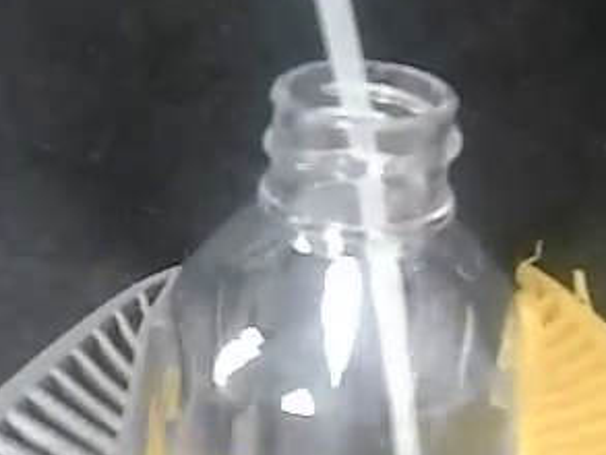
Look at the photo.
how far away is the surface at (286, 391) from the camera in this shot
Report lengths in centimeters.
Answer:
Estimated at 10.9 centimeters.
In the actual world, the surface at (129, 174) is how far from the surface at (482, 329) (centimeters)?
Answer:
I'd say 4.8 centimeters.
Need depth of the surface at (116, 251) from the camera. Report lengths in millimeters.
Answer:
I'd say 125 millimeters.
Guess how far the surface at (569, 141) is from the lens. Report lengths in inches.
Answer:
4.7 inches from the camera.
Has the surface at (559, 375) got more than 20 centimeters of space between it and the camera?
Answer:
Nope.
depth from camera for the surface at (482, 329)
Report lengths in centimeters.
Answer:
About 11.3 centimeters from the camera.
